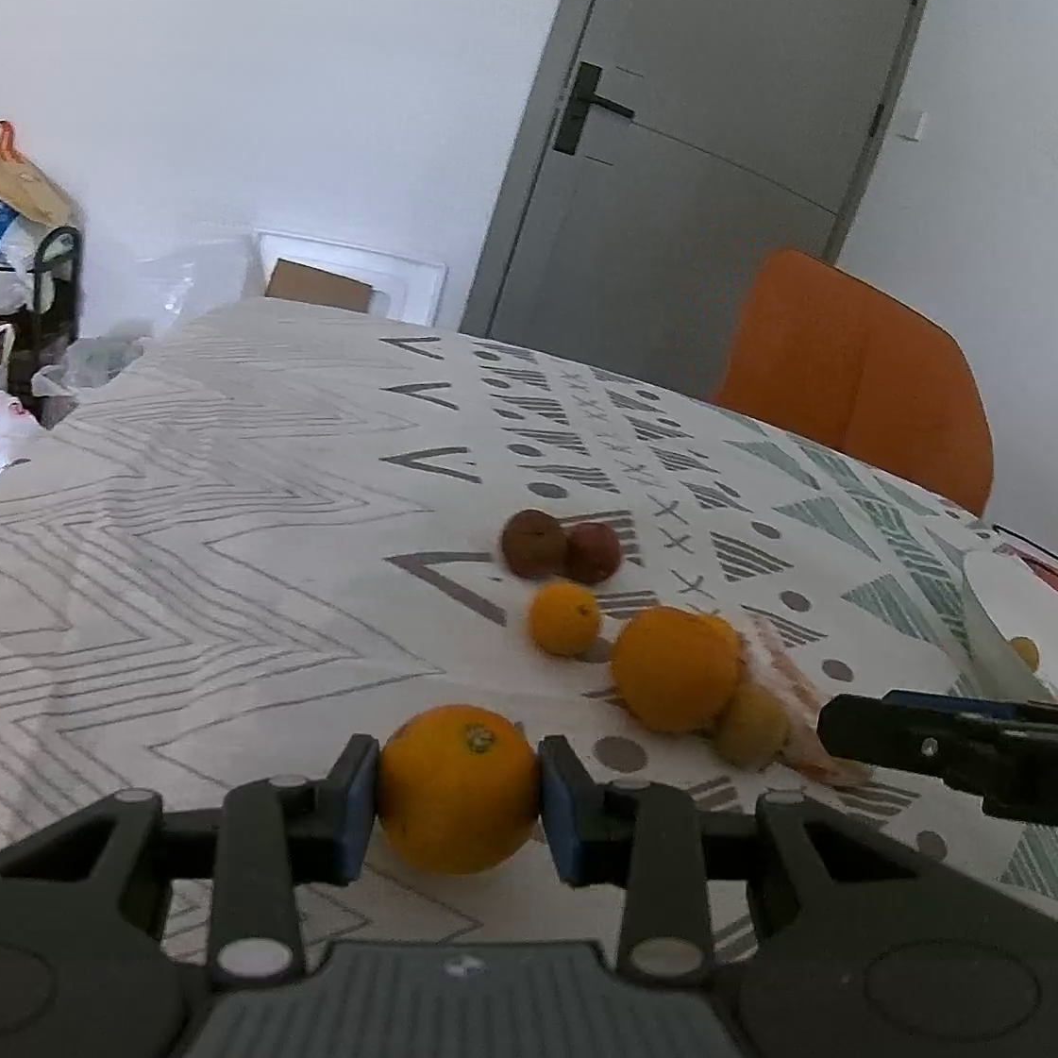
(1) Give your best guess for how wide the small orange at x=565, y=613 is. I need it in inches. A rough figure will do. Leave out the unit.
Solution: 1
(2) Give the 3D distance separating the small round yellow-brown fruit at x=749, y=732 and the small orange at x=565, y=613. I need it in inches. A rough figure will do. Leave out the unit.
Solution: 3
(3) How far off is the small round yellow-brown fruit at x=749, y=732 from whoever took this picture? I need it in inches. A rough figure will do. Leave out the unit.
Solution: 8
